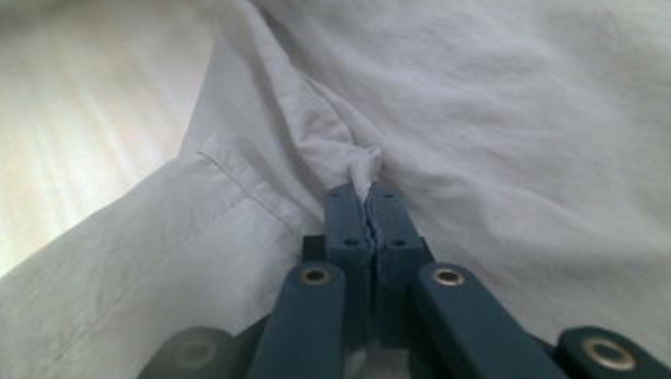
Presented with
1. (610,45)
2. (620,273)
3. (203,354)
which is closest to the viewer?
(203,354)

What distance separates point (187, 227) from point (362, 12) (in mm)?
117

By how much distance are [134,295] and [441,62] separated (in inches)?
5.37

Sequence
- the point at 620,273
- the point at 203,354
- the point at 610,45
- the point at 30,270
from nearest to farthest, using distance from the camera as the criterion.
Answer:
1. the point at 203,354
2. the point at 620,273
3. the point at 30,270
4. the point at 610,45

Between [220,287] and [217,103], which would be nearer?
[220,287]

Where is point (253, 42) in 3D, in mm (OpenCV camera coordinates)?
(-36, -65, 164)

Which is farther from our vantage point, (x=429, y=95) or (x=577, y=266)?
(x=429, y=95)

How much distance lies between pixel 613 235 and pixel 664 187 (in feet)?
0.072

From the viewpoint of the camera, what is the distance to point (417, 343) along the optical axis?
0.076 m

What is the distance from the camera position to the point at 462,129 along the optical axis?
0.416ft

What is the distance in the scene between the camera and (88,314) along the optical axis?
107 mm

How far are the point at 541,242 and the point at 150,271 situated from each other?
4.44 inches

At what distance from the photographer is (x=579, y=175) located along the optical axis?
0.357 ft

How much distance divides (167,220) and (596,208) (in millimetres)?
128

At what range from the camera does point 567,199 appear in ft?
0.344

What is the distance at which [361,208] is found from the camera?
0.098 metres

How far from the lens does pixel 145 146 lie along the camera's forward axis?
0.475 feet

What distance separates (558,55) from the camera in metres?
0.139

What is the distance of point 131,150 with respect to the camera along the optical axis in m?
0.146

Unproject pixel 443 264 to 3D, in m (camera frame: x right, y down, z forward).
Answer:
(0.022, 0.015, 0.075)

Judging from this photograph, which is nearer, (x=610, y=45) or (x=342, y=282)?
(x=342, y=282)

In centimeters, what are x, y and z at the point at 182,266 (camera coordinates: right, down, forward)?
(-4.8, 2.4, 11.4)

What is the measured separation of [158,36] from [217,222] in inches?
4.17
